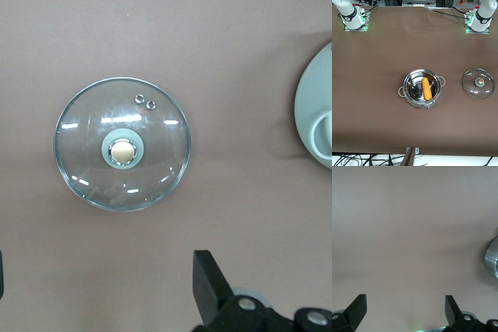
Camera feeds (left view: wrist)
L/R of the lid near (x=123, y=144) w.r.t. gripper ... Right
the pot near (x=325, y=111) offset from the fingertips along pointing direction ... 292 millimetres
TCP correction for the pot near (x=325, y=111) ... 298 millimetres right, then 71 millimetres up
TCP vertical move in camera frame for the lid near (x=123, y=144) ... Up
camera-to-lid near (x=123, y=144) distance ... 542 millimetres
